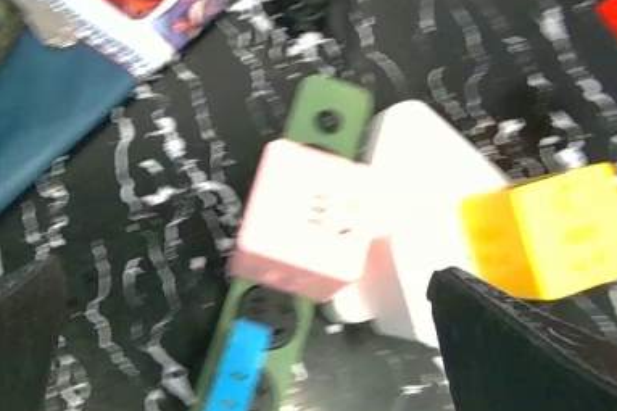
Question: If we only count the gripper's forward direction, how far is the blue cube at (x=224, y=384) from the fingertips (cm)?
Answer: 3 centimetres

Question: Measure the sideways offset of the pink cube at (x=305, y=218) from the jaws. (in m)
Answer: Right 0.02 metres

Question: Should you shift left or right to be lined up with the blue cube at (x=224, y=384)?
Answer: Left

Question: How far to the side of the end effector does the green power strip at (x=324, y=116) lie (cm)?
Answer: Right 4 centimetres

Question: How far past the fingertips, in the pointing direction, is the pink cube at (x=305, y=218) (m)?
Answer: 0.11 metres

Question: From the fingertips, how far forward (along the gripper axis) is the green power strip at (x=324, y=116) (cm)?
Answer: 21 centimetres

